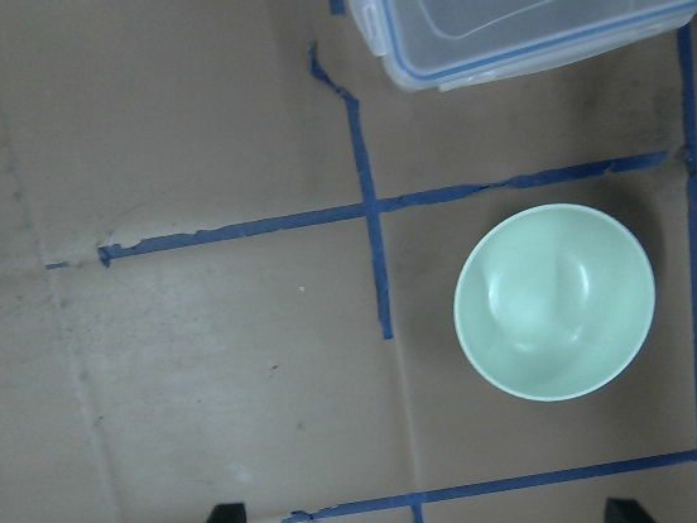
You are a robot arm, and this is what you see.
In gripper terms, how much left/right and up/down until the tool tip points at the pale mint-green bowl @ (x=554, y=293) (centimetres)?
Right 12.1 centimetres, then up 3.9 centimetres
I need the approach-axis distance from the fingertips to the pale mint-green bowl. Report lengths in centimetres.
29.0 centimetres
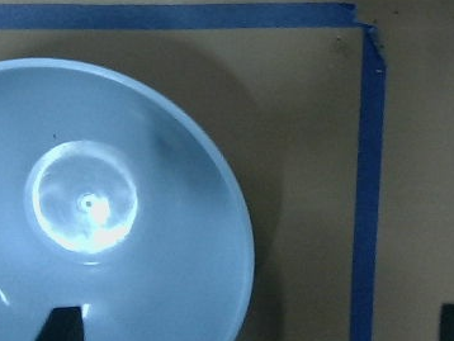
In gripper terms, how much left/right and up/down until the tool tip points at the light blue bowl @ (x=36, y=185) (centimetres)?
Left 8.8 centimetres, then up 1.4 centimetres
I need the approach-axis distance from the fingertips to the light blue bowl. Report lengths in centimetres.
8.5 centimetres
